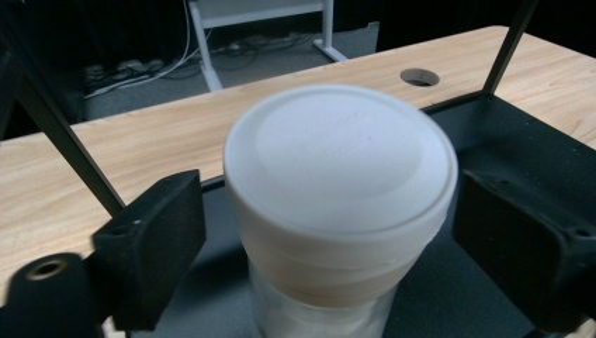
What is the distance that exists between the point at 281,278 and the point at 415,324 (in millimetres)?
135

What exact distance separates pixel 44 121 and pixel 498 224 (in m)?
0.205

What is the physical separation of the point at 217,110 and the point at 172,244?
29.4 cm

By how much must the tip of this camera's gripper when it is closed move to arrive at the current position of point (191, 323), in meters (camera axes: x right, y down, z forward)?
(-0.070, 0.081, 0.059)

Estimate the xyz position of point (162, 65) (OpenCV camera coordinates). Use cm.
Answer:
(-78.1, -60.0, 176.4)

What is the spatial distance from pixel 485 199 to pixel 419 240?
0.102 ft

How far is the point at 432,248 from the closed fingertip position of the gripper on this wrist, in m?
0.132

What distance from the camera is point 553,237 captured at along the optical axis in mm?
61

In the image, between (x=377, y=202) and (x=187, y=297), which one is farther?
(x=187, y=297)

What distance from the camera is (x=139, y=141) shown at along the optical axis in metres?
0.311

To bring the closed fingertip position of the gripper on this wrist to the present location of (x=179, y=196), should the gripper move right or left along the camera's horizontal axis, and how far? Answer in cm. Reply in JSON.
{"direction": "left", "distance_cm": 4.1}

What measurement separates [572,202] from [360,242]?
0.866ft

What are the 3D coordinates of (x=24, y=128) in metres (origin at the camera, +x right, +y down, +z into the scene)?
(-0.949, -0.139, 1.054)

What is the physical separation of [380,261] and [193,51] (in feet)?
6.421

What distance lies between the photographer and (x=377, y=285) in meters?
0.072

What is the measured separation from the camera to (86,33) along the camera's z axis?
152.1 cm

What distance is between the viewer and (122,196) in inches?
10.15

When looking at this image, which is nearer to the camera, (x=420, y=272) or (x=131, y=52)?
(x=420, y=272)

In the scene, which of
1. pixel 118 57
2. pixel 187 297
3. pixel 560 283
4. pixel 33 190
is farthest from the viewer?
pixel 118 57

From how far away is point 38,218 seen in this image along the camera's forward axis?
242 mm

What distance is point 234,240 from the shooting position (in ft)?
0.686

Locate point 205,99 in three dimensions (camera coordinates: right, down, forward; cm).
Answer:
(-10.9, -8.3, 36.6)

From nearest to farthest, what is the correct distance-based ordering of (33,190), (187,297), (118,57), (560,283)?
(560,283)
(187,297)
(33,190)
(118,57)

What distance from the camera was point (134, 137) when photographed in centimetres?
31.6

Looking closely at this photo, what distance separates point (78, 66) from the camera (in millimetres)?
1520

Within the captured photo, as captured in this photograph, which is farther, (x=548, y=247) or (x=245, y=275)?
(x=245, y=275)

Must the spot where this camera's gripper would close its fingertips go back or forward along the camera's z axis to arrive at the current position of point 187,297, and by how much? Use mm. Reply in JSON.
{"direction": "forward", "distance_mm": 69}
